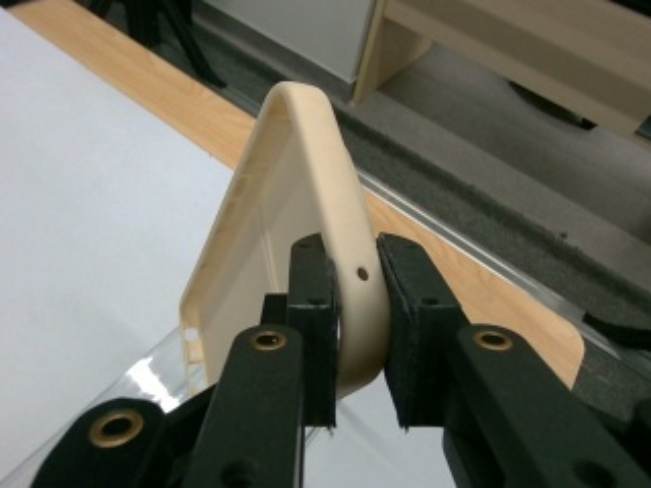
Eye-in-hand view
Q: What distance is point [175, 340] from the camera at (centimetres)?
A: 32 cm.
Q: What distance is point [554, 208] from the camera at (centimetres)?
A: 147 cm.
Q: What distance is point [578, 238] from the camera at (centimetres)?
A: 140 cm.
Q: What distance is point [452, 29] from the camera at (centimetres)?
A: 127 cm.
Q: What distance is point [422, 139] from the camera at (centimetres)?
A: 157 cm.
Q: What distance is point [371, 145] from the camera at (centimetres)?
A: 151 cm.
